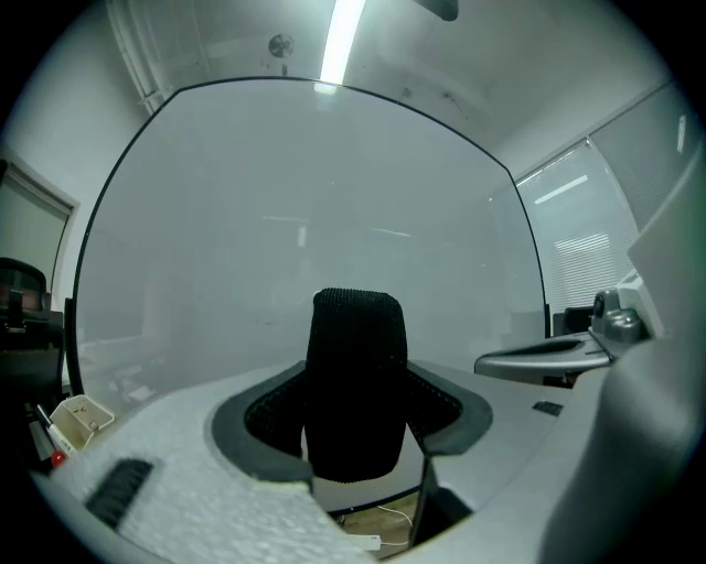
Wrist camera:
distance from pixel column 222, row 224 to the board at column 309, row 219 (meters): 0.105
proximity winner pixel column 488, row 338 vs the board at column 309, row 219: board at column 309, row 219
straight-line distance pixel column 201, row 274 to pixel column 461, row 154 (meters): 0.616
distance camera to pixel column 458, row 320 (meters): 0.235
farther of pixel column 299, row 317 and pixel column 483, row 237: pixel column 483, row 237
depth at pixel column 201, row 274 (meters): 0.144
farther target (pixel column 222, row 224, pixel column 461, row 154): pixel column 461, row 154
